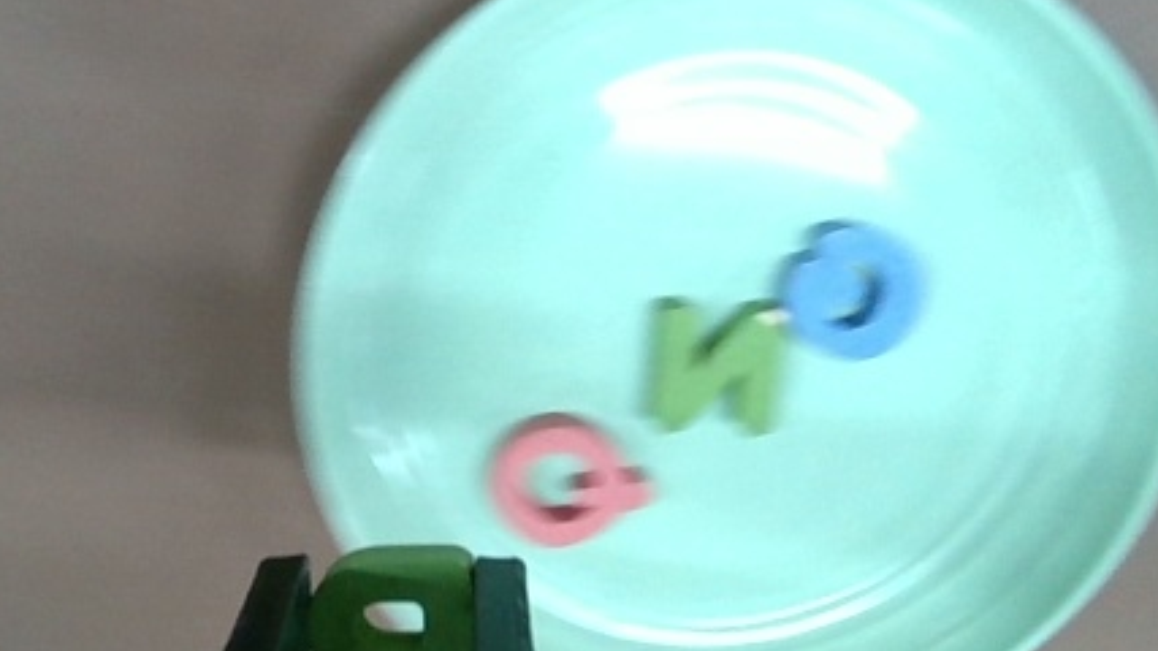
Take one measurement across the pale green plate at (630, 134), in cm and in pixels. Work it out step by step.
Physical size ≈ 19.6 cm
Edge pixels: (394, 91), (1144, 524)
Size in the image = √((1144 - 394)² + (524 - 91)²) = 866 px
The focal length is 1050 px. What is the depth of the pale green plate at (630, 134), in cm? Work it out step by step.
Depth = focal length · physical size / size in the image = 1050 · 19.6 / 866 = 23.8 cm
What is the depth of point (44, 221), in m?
0.247
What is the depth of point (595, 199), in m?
0.245
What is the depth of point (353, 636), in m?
0.151
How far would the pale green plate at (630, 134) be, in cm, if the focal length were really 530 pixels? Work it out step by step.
Depth = focal length · physical size / size in the image = 530 · 19.6 / 866 = 12.0 cm
